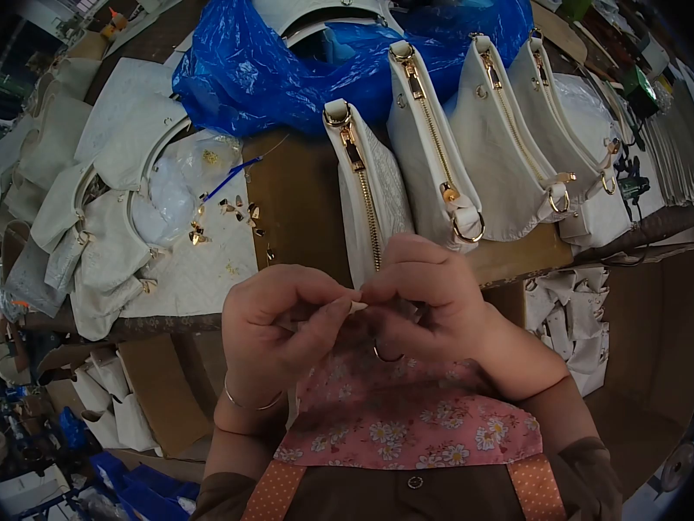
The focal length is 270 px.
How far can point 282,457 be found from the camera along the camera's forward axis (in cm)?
17.8

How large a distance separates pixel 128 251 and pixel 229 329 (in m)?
0.355

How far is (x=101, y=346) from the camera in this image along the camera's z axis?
665 millimetres

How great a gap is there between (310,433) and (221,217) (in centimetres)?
32.8

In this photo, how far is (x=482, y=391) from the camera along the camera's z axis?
270 millimetres

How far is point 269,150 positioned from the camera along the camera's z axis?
1.209ft

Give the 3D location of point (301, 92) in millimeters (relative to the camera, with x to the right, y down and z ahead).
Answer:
(-51, -198, 266)

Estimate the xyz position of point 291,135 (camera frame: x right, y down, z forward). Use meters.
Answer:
(-0.082, -0.187, 0.361)

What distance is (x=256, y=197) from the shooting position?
37.3cm

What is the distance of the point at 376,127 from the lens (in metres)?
0.311

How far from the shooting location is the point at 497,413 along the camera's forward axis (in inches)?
7.12

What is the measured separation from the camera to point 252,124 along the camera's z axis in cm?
32.7

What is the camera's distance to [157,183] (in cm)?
36.9

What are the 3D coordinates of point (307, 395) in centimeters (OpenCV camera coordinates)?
(-6.1, 21.4, 38.4)
